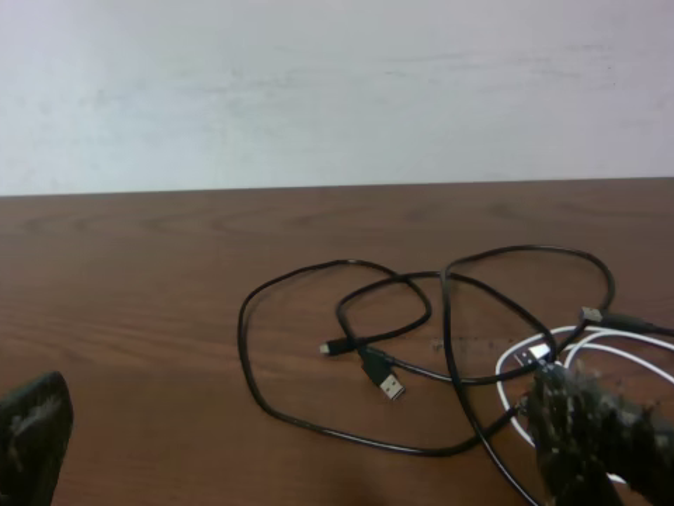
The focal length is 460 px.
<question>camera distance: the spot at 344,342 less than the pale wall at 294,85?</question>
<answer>Yes.</answer>
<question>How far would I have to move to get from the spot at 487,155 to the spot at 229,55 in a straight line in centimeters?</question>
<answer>34.6 centimetres.</answer>
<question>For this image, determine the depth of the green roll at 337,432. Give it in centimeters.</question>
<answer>Not in frame.</answer>
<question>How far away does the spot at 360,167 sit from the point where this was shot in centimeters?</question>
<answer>61.6 centimetres.</answer>
